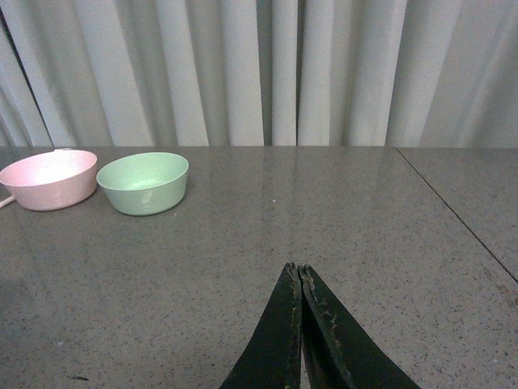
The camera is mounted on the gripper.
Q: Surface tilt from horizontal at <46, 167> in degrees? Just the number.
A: 60
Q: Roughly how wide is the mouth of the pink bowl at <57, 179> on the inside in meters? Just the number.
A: 0.112
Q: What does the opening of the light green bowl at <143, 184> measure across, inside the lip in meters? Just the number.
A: 0.117
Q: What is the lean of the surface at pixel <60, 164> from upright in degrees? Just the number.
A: 31
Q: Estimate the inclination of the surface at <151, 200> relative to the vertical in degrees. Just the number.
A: 16
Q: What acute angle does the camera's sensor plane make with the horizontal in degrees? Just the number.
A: 61
